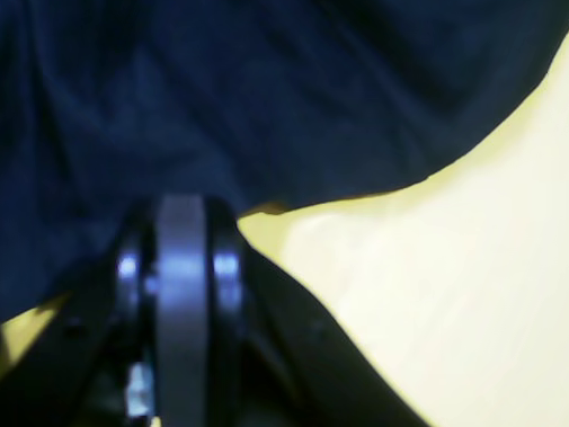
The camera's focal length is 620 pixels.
the surface at (43, 172) distance from the T-shirt @ (29, 26): 0.040m.
the surface at (43, 172) observed depth: 0.174m.
depth of the T-shirt @ (29, 26): 0.165m.
range the surface at (382, 340) to the surface at (67, 1): 0.176m.
which farther the surface at (67, 1) vs the surface at (470, 259): The surface at (470, 259).
